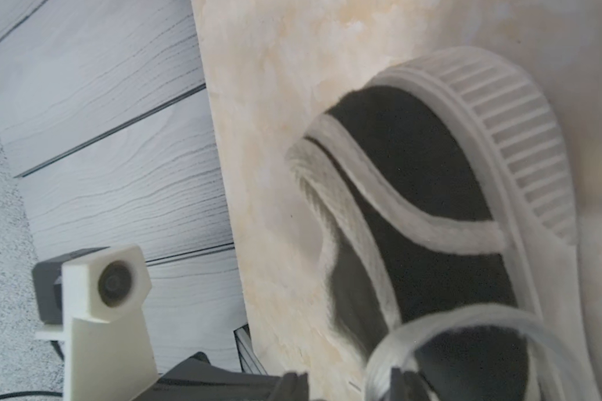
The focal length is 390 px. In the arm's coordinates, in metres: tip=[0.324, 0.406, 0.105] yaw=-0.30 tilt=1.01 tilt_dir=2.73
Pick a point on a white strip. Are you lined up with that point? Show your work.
White strip: at (452, 237)
Where the gripper would land if it went straight down: (361, 373)
Error right in the picture ≈ -0.001 m
Error up in the picture ≈ 0.026 m
Picture right, in the arm's axes = (cos(yaw), sin(yaw)) = (cos(-0.30), sin(-0.30)) = (0.955, -0.296)
Picture up, in the arm's axes = (-sin(yaw), cos(yaw)) = (0.296, 0.955)
Move = error right * picture right + error up * picture up = -0.001 * (0.955, -0.296) + 0.026 * (0.296, 0.955) = (0.007, 0.025) m
New position = tip + move = (0.324, 0.406) + (0.007, 0.025) = (0.331, 0.431) m
Distance to move = sqrt(0.007^2 + 0.025^2) = 0.026 m
Lined up (within 0.02 m)? 0.026 >= 0.02, so no
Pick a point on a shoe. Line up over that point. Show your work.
Shoe: at (444, 125)
Where the gripper would land if it went straight down: (361, 373)
Error right in the picture ≈ -0.014 m (measured parallel to the ground, though from here the point appears right of the landing spot)
Error up in the picture ≈ 0.049 m
Picture right, in the arm's axes = (cos(yaw), sin(yaw)) = (cos(-0.30), sin(-0.30)) = (0.955, -0.296)
Picture up, in the arm's axes = (-sin(yaw), cos(yaw)) = (0.296, 0.955)
Move = error right * picture right + error up * picture up = -0.014 * (0.955, -0.296) + 0.049 * (0.296, 0.955) = (0.001, 0.051) m
New position = tip + move = (0.324, 0.406) + (0.001, 0.051) = (0.325, 0.457) m
Distance to move = sqrt(0.001^2 + 0.051^2) = 0.051 m
Already lined up (within 0.02 m)? 0.051 >= 0.02, so no
